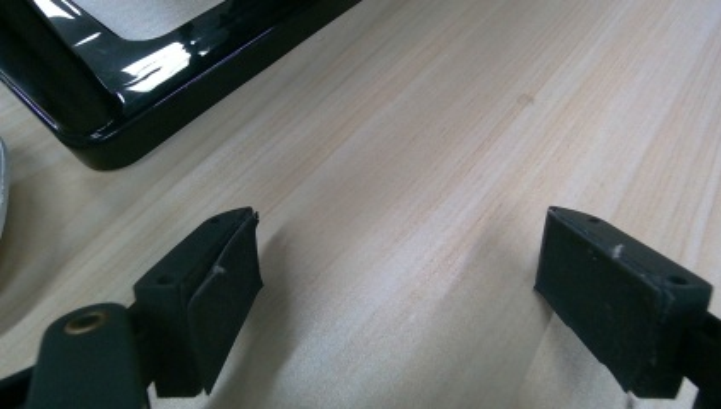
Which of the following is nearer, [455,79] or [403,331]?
[403,331]

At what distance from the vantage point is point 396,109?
134mm

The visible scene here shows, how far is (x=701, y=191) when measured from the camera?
0.12 meters

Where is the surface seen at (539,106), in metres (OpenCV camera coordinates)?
(0.066, -0.036, 0.135)

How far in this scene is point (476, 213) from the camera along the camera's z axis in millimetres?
113

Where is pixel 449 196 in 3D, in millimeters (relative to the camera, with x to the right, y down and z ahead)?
(28, -2, 116)

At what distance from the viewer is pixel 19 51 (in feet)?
0.29

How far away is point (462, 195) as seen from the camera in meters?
0.12

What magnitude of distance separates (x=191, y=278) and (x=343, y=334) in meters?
0.05

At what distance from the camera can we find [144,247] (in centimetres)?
10.7

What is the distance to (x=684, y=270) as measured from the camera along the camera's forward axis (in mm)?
62

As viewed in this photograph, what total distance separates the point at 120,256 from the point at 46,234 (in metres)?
0.03

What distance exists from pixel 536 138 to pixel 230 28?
11.7 centimetres

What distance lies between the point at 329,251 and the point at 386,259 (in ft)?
0.05

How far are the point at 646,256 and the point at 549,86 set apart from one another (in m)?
0.09

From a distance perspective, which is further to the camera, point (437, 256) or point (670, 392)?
point (437, 256)

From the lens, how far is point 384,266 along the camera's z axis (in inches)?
4.14

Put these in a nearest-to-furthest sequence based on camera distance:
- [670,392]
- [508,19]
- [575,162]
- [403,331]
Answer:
[670,392] → [403,331] → [575,162] → [508,19]

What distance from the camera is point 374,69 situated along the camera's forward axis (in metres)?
0.14

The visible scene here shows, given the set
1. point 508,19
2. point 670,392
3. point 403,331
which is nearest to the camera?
point 670,392

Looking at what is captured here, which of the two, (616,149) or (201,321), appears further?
(616,149)

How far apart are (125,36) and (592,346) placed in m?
0.19

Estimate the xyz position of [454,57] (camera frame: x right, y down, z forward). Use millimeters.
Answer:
(38, -59, 147)
